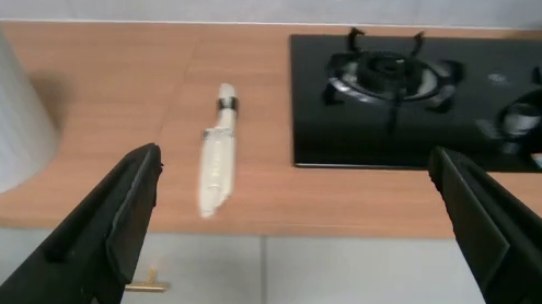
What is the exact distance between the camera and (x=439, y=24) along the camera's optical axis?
84.7cm

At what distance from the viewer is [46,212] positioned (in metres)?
0.41

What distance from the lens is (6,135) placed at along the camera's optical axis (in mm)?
404

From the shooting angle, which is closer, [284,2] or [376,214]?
[376,214]

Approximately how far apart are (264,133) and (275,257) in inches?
6.85

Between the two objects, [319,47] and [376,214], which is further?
[319,47]

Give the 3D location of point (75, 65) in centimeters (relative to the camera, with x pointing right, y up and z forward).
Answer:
(-35.3, 15.7, 65.1)

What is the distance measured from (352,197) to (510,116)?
318mm

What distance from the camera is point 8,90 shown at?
0.40m

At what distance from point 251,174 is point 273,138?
0.250 feet

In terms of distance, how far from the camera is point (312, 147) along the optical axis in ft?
1.63

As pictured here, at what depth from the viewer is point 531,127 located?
535 millimetres

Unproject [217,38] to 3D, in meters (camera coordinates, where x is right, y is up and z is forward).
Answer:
(-0.110, 0.231, 0.742)

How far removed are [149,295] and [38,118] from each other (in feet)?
1.05

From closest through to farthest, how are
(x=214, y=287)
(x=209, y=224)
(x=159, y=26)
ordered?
(x=209, y=224), (x=214, y=287), (x=159, y=26)

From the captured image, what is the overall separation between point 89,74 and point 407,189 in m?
0.55

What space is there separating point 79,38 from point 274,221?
592mm

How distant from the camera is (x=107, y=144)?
19.48 inches

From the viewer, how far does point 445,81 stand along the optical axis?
24.71 inches

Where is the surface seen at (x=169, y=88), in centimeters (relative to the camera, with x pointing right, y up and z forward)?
(-17.0, 10.7, 60.3)

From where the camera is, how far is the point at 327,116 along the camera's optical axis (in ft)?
1.80

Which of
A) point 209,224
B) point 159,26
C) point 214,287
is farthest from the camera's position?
point 159,26

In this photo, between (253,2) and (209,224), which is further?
(253,2)
